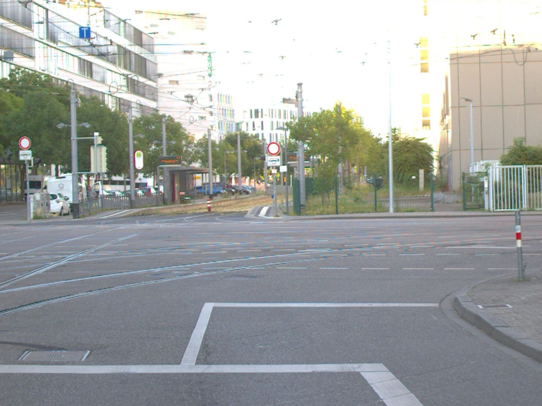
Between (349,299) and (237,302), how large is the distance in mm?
1481

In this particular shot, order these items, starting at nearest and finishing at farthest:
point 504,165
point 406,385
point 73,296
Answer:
point 406,385 → point 73,296 → point 504,165

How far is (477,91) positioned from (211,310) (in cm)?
6323

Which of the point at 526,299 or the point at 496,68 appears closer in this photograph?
the point at 526,299

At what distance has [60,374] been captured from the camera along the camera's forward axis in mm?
12061

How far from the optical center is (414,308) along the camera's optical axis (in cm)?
1810

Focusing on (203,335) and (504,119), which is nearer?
(203,335)

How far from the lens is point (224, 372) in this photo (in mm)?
12191

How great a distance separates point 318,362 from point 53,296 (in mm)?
8003

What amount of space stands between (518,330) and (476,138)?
215 ft

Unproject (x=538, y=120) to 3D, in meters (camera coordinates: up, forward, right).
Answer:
(4.44, 79.25, 14.39)

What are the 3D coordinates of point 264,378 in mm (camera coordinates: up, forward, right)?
(-1402, 11856, -54)

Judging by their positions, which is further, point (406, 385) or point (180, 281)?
point (180, 281)

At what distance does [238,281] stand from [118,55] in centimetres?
2295

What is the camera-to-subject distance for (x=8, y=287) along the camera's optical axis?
22.4 meters

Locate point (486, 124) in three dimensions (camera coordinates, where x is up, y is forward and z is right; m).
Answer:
(4.22, 79.53, 11.65)

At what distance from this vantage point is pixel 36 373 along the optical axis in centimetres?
1216

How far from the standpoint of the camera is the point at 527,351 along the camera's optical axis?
532 inches

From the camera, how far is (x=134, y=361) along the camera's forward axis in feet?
42.7

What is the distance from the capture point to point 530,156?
6691 cm

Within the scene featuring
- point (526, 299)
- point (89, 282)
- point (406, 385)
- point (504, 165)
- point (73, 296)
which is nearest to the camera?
point (406, 385)

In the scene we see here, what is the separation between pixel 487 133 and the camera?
3129 inches

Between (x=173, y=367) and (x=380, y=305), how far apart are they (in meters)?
6.41
